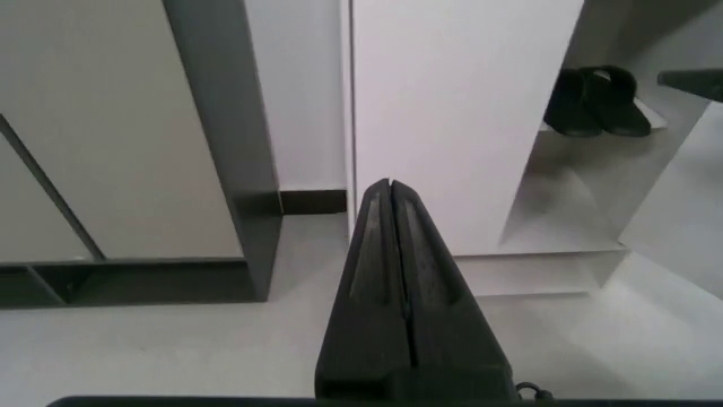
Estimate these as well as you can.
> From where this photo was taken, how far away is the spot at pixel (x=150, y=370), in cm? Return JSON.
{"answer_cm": 61.1}
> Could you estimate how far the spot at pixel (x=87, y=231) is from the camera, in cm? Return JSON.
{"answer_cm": 56.2}
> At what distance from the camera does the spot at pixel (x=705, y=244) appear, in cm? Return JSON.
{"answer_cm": 52.5}
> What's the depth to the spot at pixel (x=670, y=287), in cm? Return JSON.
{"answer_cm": 72.9}
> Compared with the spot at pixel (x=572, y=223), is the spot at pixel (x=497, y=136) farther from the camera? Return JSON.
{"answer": false}
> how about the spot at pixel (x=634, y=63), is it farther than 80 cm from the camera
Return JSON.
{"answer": false}
